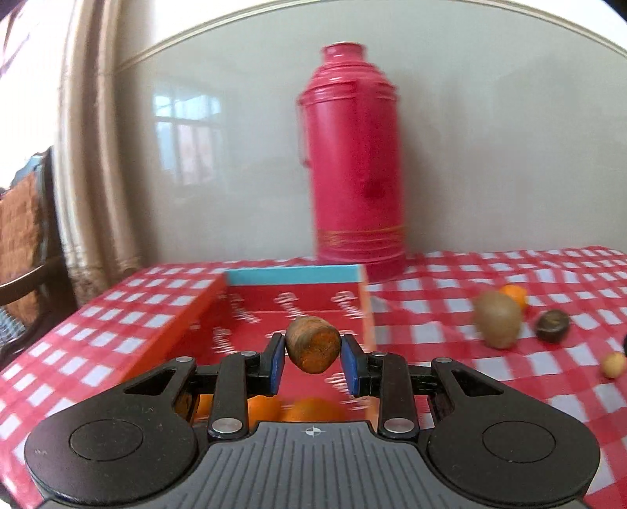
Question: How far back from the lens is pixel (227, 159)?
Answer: 55.0 cm or so.

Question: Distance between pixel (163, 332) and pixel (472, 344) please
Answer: I'd say 28.8 cm.

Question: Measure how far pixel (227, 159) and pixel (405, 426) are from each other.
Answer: ~59.2 cm

